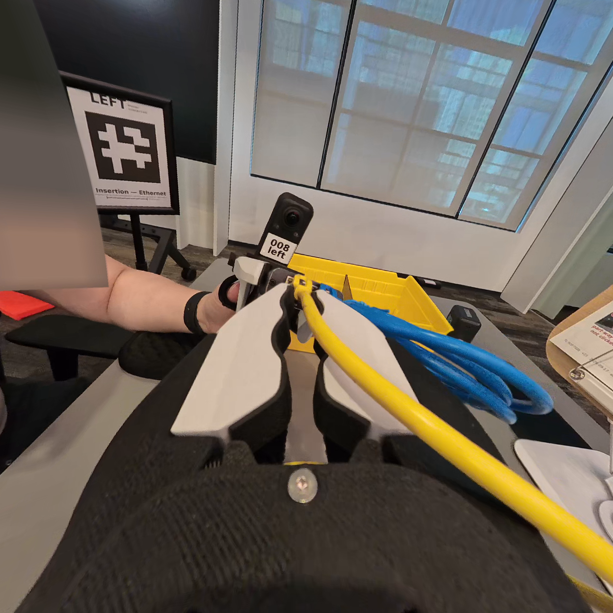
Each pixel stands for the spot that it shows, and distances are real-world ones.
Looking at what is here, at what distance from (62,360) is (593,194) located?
380.1 cm

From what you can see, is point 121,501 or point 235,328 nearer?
point 121,501

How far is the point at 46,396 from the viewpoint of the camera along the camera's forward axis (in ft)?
1.390

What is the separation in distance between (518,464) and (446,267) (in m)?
3.097

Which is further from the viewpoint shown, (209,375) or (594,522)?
(594,522)

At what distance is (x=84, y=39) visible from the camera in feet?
3.415

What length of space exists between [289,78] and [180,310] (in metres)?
2.795

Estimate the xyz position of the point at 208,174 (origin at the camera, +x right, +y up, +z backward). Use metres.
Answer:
(-0.924, 1.242, -2.413)

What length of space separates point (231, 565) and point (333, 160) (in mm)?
2974

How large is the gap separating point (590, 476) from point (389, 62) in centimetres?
302.9

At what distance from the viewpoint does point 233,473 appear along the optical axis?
2.05 inches

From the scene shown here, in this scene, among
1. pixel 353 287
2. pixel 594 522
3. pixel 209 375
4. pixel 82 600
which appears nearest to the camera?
pixel 82 600

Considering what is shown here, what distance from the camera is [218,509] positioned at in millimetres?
47

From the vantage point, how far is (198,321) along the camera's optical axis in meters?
0.340

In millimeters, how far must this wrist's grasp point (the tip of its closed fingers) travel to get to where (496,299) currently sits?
3725

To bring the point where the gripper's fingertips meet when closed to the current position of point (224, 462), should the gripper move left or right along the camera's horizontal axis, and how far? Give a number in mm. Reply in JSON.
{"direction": "left", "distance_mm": 17}

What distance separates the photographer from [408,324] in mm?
111

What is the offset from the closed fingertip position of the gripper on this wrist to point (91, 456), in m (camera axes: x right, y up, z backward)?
(-0.210, -0.154, -0.107)

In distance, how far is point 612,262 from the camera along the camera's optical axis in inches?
115.85

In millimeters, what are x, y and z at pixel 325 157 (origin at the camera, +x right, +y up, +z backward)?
(187, 1490, -2572)

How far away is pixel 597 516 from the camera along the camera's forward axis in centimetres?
28.8

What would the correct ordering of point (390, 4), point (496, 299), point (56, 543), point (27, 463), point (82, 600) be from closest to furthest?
point (82, 600) → point (56, 543) → point (27, 463) → point (390, 4) → point (496, 299)

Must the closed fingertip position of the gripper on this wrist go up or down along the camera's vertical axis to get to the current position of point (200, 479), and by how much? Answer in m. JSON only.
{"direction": "down", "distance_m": 0.041}

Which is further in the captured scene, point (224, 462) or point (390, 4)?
point (390, 4)

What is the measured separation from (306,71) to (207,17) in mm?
1610

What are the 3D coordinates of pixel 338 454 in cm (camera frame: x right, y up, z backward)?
(3.5, -16.2, -28.2)

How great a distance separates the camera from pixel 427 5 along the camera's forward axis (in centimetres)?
205.6
